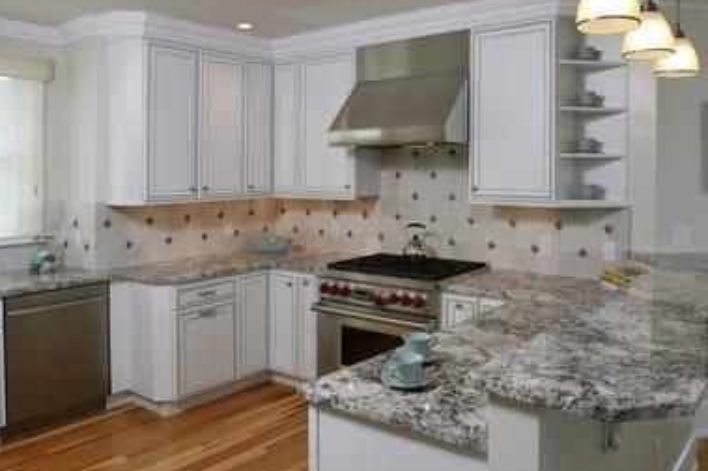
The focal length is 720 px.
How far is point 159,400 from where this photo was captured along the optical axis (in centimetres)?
453

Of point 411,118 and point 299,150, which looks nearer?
point 411,118

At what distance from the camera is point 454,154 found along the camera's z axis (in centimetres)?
472

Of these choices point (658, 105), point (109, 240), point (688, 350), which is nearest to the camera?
point (688, 350)

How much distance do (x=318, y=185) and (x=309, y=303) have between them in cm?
84

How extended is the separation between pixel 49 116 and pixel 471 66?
275 centimetres

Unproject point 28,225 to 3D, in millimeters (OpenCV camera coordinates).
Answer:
(-2094, -57, 4846)

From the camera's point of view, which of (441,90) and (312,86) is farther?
(312,86)

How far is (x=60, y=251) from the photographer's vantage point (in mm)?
4924

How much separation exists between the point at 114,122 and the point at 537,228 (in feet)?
8.82

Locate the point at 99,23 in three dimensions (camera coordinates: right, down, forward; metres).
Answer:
(-1.54, -1.28, 4.63)

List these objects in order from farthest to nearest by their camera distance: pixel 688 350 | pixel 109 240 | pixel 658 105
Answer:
pixel 109 240, pixel 658 105, pixel 688 350

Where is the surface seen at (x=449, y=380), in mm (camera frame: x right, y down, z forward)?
(286, 434, 2125)

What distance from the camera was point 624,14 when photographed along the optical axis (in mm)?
1878

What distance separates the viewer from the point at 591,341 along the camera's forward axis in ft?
6.04

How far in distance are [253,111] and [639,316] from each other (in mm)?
3661

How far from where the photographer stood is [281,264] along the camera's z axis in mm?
5041

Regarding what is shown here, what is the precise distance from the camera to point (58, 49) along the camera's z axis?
16.3 ft

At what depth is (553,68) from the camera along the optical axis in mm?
3879

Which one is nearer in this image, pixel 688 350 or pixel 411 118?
pixel 688 350

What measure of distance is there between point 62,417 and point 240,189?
6.15 feet

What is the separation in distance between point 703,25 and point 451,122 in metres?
1.47

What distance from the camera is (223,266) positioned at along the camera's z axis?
487 cm
